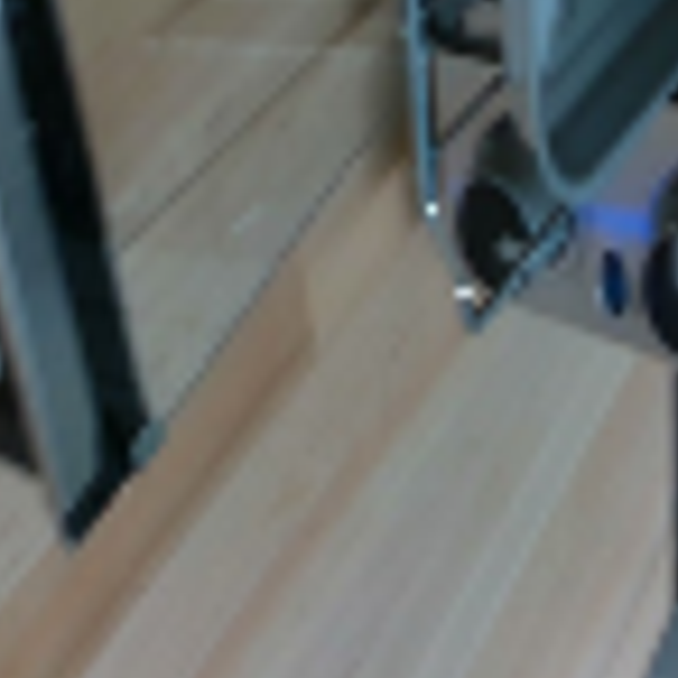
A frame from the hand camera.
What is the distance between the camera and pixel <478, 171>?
37.6 centimetres

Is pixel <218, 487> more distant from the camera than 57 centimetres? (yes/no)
no

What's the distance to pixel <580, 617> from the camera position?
64.5 centimetres

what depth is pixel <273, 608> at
40.7 centimetres

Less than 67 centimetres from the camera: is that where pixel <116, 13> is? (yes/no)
yes

